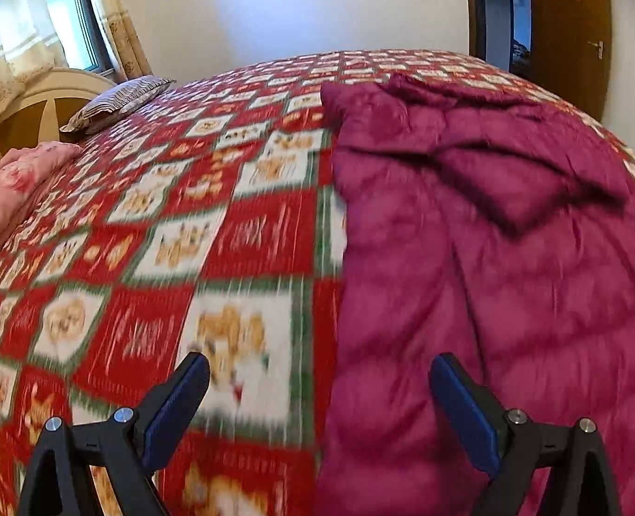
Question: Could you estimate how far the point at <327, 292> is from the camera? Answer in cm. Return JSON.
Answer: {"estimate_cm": 17.0}

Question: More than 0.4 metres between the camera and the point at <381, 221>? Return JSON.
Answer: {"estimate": false}

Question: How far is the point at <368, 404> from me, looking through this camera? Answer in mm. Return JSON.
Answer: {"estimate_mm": 110}

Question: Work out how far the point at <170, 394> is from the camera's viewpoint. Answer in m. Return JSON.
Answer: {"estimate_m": 0.073}

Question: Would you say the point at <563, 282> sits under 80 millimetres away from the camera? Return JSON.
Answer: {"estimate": false}

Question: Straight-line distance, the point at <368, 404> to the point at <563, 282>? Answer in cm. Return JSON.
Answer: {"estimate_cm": 14.8}

